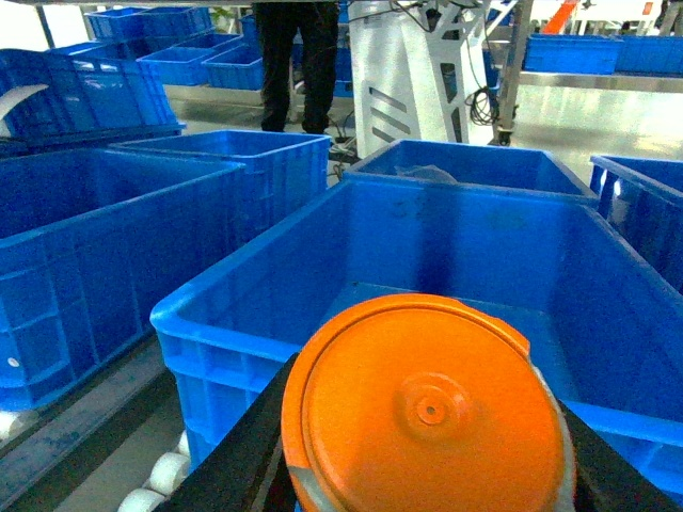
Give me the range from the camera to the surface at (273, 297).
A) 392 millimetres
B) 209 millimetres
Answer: A) 392 millimetres
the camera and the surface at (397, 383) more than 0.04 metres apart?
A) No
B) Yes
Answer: B) Yes
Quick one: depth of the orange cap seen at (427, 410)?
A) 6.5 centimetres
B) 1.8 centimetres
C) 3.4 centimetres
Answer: A) 6.5 centimetres
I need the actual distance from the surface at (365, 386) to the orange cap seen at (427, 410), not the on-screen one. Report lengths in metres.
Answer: 0.010 metres.
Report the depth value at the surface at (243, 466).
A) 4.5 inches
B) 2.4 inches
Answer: B) 2.4 inches
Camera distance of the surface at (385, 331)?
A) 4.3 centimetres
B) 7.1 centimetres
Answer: B) 7.1 centimetres
